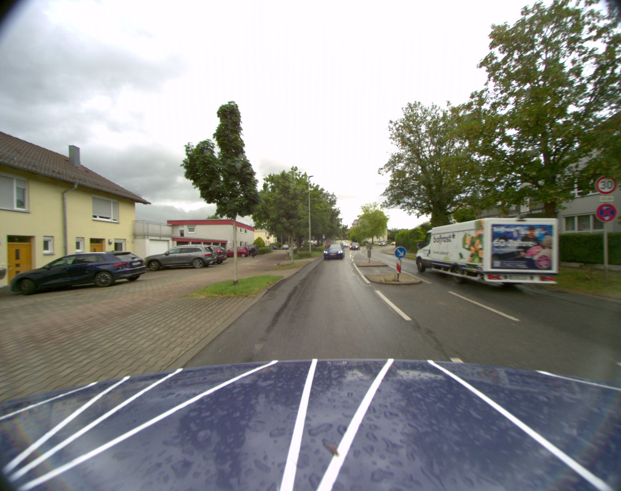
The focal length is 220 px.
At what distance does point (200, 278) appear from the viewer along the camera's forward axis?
1198cm

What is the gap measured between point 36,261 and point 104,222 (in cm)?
421

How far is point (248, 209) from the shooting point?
8230 millimetres

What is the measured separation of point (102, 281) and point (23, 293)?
275 centimetres

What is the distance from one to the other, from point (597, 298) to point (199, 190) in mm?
12938

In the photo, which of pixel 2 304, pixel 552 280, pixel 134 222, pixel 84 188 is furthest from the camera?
pixel 134 222

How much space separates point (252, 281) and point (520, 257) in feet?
28.7

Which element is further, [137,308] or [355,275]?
[355,275]

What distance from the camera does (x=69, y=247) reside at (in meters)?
12.8

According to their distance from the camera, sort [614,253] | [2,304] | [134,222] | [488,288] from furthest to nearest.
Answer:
[134,222]
[614,253]
[2,304]
[488,288]

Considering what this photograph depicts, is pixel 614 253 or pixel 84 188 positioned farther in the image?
pixel 84 188

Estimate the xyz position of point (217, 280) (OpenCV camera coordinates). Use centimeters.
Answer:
(-444, 168, 1083)

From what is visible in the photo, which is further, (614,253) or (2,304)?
(614,253)

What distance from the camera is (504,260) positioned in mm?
5797

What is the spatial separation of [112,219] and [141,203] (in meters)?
2.52

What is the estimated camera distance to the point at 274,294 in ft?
25.1

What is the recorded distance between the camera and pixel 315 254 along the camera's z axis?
2577cm

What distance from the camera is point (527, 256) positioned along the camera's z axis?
17.9ft

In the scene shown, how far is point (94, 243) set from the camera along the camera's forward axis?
49.5ft

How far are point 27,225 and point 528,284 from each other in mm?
19664

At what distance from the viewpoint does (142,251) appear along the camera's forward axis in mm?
17423

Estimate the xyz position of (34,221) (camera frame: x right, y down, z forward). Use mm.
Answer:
(-13388, -1160, 11252)

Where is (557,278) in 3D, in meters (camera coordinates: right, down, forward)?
(6.07, 0.82, 5.39)
